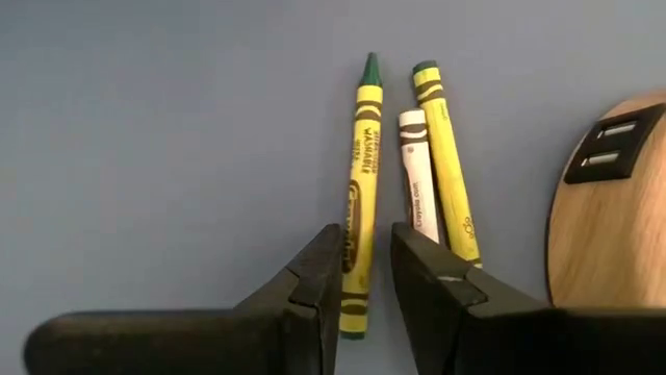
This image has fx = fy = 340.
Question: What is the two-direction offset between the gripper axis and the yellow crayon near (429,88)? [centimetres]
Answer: 2.2 cm to the right, 4.7 cm up.

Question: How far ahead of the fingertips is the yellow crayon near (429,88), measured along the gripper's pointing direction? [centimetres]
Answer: Roughly 2.2 cm.

